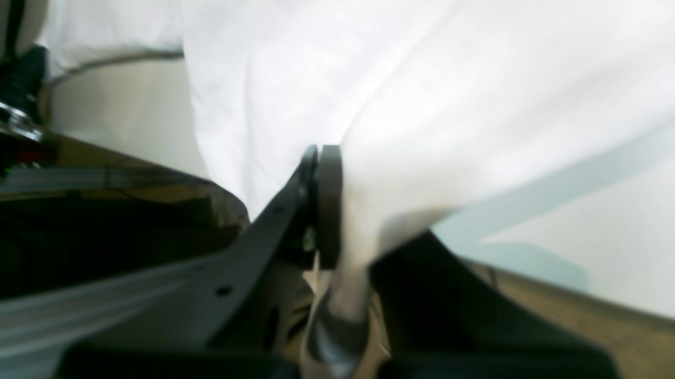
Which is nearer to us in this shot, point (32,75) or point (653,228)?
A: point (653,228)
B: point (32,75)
A
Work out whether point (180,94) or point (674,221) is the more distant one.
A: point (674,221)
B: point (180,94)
B
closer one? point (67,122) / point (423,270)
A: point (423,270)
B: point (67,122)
A
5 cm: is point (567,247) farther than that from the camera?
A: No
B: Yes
B
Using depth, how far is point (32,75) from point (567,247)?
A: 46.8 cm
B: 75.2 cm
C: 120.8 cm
A
